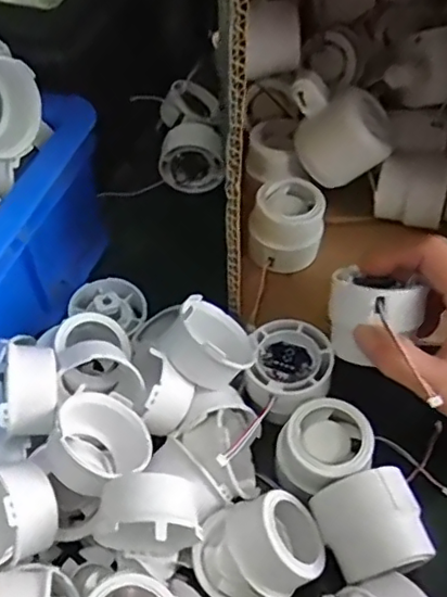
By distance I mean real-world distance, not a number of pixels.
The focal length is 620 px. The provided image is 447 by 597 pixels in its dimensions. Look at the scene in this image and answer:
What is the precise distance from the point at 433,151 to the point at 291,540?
32.3 centimetres

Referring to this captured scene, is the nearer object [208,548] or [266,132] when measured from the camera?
[208,548]

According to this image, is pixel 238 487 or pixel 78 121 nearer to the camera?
pixel 238 487

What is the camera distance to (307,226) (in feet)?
1.45

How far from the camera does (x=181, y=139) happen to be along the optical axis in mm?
502

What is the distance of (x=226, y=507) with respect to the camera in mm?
341

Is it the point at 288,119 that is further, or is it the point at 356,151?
the point at 288,119

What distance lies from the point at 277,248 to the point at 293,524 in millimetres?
197

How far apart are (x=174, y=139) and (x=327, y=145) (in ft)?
0.41

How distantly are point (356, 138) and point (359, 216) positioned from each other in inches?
3.09

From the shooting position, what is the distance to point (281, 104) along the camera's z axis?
506 mm

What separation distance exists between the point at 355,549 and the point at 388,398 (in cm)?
10.1

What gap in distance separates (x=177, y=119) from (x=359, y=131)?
0.550 feet

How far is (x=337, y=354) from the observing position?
37.8cm

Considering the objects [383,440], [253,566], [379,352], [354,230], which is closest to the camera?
[253,566]

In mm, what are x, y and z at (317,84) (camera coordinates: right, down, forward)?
(64, -149, 453)

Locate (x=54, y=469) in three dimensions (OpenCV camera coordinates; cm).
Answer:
(-8.8, 8.9, 31.2)

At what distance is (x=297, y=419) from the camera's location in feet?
1.19

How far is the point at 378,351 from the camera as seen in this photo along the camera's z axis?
0.34 meters

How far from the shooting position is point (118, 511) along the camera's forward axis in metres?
0.28

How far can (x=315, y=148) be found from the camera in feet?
1.51

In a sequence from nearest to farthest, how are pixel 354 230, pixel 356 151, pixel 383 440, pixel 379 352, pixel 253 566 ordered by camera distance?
1. pixel 253 566
2. pixel 379 352
3. pixel 383 440
4. pixel 356 151
5. pixel 354 230

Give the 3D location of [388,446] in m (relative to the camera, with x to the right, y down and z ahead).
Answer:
(0.102, 0.092, 0.387)
